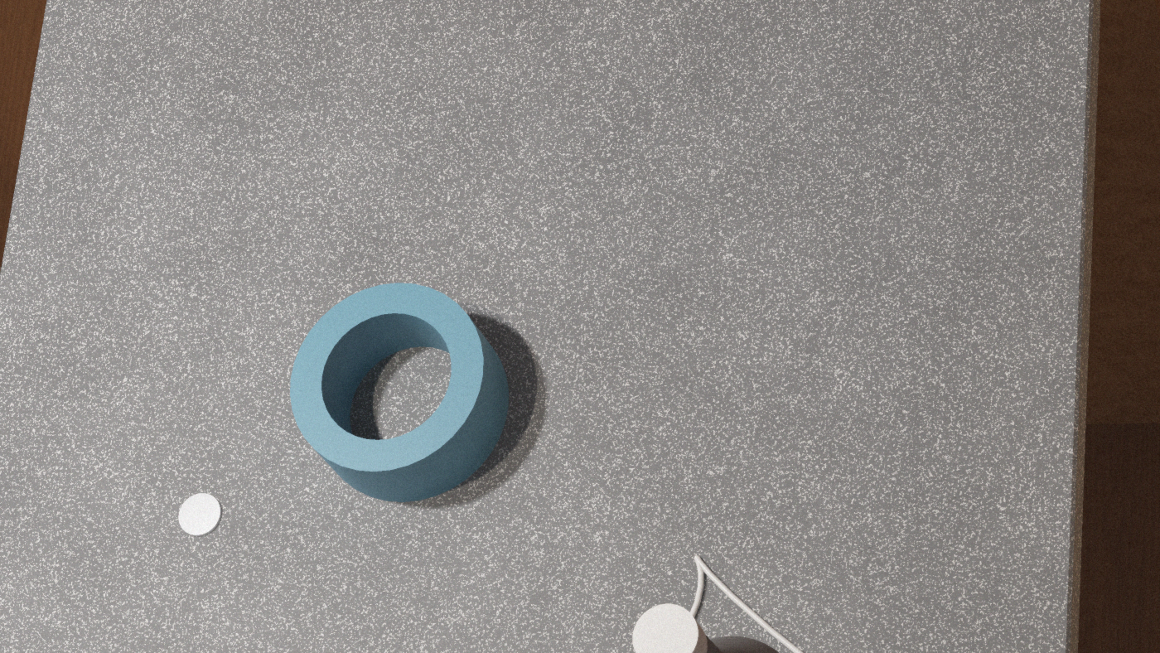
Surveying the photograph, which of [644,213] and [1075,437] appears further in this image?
[644,213]

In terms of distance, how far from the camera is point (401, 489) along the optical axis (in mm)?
1889

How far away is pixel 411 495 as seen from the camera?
189.8 centimetres

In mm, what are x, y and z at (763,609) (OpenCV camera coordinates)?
(98, 151, 1822)

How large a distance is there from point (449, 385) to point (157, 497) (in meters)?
0.199

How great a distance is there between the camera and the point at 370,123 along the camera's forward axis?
201.3 centimetres

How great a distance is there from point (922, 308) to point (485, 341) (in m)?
0.243

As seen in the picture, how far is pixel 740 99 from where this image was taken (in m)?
1.950

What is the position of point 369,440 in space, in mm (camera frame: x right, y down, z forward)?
(-116, 63, 1873)

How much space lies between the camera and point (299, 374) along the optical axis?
190.2 centimetres

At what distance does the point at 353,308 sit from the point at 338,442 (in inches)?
3.18

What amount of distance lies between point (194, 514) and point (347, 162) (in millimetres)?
230

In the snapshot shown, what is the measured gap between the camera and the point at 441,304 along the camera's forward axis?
1.895 m

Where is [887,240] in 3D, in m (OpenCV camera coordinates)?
(0.171, -0.048, 1.889)

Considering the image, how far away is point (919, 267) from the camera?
73.89 inches

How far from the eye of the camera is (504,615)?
1.862 meters

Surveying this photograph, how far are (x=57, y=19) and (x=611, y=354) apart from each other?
445 millimetres

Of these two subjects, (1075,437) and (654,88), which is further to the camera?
(654,88)

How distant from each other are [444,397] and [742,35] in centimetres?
28.4

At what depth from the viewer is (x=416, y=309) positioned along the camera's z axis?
1898mm
